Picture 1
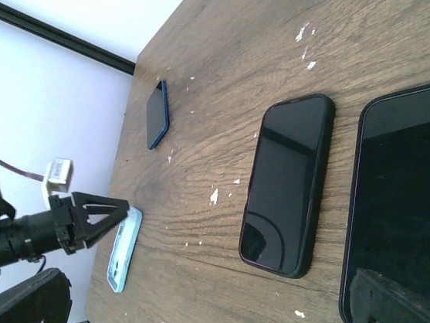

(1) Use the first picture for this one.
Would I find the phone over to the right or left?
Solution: Right
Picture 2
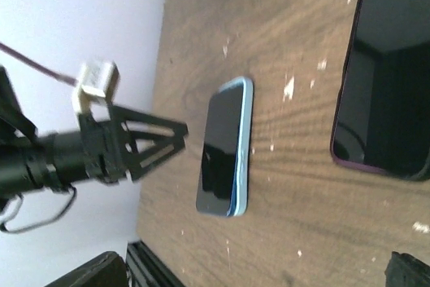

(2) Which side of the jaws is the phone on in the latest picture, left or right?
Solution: Right
